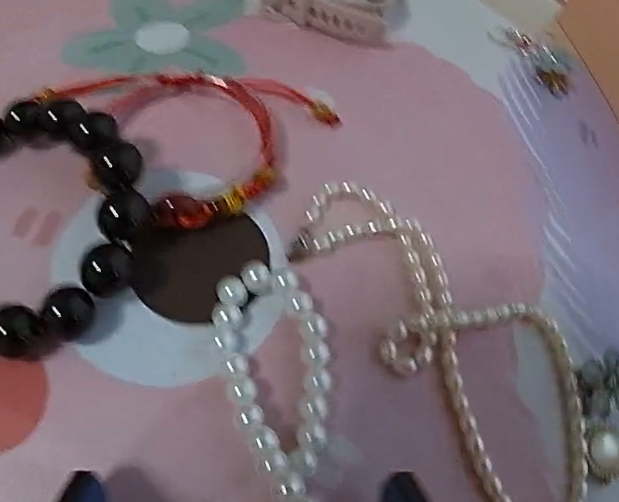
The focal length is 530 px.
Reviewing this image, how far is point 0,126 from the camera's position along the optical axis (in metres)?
0.15

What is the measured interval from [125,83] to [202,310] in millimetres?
94

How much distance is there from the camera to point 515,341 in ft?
0.52

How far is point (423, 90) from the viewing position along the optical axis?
20.6 cm

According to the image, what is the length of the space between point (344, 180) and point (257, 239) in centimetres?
3.8

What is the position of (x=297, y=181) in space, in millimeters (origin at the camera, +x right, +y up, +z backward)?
(-4, 23, -170)

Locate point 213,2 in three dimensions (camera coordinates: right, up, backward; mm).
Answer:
(-38, 112, -212)

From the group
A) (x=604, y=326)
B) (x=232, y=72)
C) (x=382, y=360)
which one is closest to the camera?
(x=382, y=360)

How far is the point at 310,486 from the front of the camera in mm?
125

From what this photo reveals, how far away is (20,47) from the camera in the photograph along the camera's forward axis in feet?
0.60

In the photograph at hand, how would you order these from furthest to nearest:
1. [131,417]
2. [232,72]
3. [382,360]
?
[232,72], [382,360], [131,417]

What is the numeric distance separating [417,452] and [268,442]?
4.2 centimetres

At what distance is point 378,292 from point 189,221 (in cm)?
5.9

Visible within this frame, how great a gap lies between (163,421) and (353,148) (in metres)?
0.11

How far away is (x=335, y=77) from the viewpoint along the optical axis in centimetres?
19.9

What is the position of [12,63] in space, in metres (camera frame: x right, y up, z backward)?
(-0.114, 0.081, -0.177)

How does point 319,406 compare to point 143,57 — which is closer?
point 319,406

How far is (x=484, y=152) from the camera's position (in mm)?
196

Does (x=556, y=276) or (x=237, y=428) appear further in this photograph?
(x=556, y=276)

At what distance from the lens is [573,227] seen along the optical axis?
18.9 cm

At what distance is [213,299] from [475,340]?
0.263 ft

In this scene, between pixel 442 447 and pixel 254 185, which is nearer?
pixel 442 447

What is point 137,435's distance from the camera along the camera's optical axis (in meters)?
0.12
